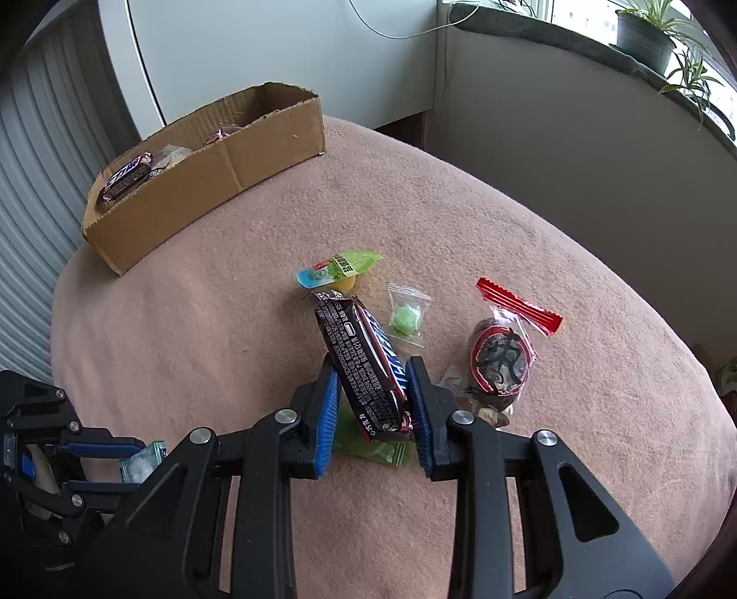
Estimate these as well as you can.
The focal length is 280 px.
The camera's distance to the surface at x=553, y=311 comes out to 6.1 in.
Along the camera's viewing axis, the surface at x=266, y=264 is 7.4 in out.
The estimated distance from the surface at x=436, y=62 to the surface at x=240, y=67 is 19.4 in.
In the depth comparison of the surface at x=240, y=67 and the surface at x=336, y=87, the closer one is the surface at x=240, y=67.
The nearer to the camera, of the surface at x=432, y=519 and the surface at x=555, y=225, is the surface at x=432, y=519.
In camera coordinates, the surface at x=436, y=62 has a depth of 20.8 in.
